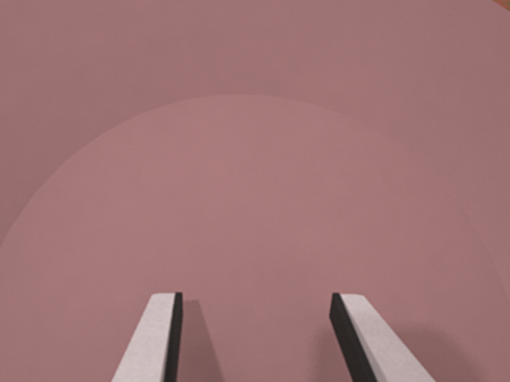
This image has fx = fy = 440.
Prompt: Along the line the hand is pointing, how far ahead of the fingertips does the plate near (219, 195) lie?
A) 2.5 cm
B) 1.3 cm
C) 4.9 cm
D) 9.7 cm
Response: A) 2.5 cm

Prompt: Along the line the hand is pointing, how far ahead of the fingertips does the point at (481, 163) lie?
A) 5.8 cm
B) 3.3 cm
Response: B) 3.3 cm

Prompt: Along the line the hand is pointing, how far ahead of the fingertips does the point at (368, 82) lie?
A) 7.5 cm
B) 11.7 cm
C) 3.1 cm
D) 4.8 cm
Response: D) 4.8 cm

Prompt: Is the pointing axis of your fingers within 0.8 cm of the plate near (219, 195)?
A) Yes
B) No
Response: B) No

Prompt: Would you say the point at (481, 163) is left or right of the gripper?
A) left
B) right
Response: B) right

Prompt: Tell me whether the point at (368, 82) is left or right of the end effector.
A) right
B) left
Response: A) right

